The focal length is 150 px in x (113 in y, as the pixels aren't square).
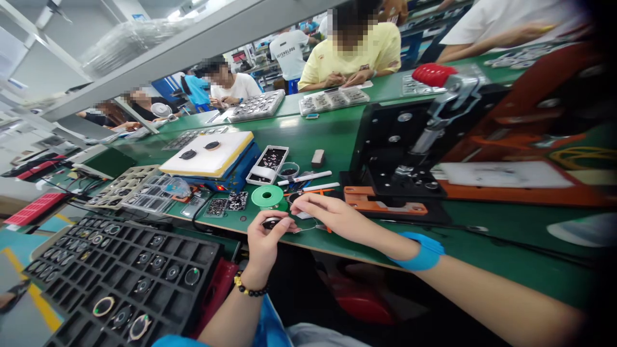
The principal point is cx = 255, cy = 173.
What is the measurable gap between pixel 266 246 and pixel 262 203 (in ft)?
0.353

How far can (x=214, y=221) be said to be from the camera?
0.403 metres

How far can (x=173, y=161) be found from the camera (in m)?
0.437

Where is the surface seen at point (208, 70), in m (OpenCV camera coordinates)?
(-0.282, -0.816, 0.900)

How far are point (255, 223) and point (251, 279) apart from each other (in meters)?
0.117

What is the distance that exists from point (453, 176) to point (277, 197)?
33.7 cm

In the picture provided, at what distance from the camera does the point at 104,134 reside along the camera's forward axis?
1.047 m

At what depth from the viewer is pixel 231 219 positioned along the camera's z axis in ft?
1.286

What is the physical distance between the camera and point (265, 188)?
0.352 meters

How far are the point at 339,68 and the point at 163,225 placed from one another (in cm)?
140.6

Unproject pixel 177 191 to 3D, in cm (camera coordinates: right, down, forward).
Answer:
(-24.9, 7.7, 47.4)

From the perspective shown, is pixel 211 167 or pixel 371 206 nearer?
pixel 371 206

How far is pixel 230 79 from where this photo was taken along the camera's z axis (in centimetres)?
102.6

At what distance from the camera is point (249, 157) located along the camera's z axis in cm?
46.6

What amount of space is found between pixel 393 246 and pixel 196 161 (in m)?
0.433

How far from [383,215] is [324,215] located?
15.0cm

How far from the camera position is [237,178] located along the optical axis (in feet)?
1.370

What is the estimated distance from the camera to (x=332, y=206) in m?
0.232

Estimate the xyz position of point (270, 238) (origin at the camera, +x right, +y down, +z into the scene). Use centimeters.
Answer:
(2.5, 14.4, 24.8)
